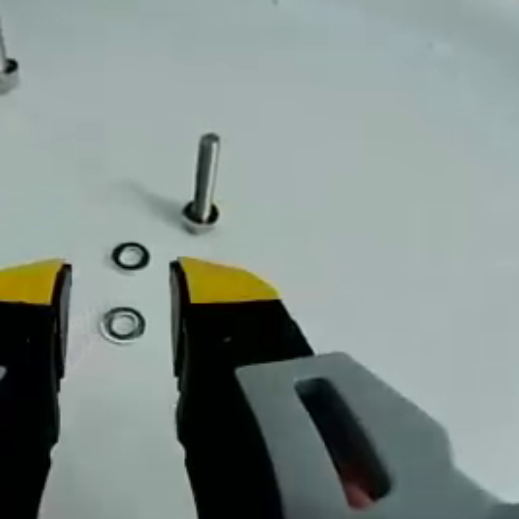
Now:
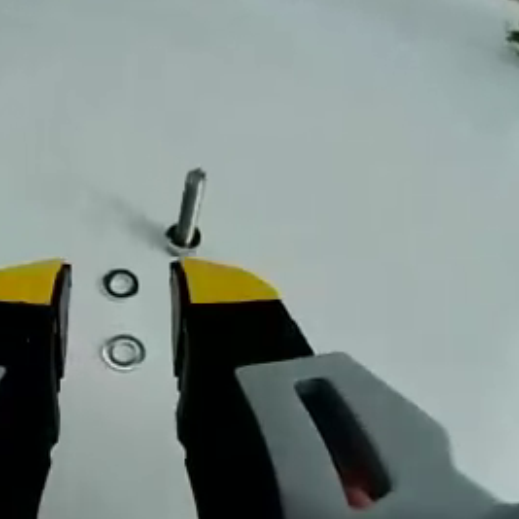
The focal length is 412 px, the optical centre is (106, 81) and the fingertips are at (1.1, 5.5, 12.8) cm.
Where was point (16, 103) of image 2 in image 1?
[50, 93]
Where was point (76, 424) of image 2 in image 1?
[79, 418]
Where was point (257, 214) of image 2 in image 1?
[277, 198]
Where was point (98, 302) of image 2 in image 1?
[104, 274]
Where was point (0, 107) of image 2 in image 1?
[35, 96]
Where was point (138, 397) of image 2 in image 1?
[133, 374]
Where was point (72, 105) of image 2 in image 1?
[104, 95]
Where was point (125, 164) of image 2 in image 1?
[148, 147]
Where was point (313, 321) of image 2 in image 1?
[317, 319]
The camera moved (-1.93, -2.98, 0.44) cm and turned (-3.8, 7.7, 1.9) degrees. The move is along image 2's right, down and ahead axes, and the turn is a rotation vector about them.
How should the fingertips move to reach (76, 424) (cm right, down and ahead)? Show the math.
Match in image 1: (79, 418)
Lens distortion: too large to triangulate
Estimated depth: about 13.3 cm
Right of the camera: about -1.3 cm
Down from the camera: about 15.0 cm
Offset = (right, down, depth) - fingertips = (-1.3, 15.0, 13.3) - (1.1, 5.5, 12.8) = (-2.4, 9.5, 0.5) cm
Would the fingertips close on that exact spot? no
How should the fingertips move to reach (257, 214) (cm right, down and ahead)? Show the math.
Match in image 1: (277, 198)
Lens distortion: large, but it mostly cancels out here
Corrected for the turn = (277, 198) rotated by (3.8, -7.7, -1.9) degrees = (216, 160)
Parallax in y = 160 - 214 = -54 px
Pixels from centre = 160 - 81 = 79 px
Depth = (focal length * move down - pixels from centre * move ahead) / parallax = (412 * (-2.98) - 79 * 0.44) / (-54) = (-1227.76 - 34.76) / (-54) = -1262.52 / (-54) = 23.4 cm
Right of the camera: about 9.3 cm
Down from the camera: about 8.2 cm
Offset = (right, down, depth) - fingertips = (9.3, 8.2, 23.4) - (1.1, 5.5, 12.8) = (8.2, 2.7, 10.6) cm
Would the fingertips close on that exact spot? no
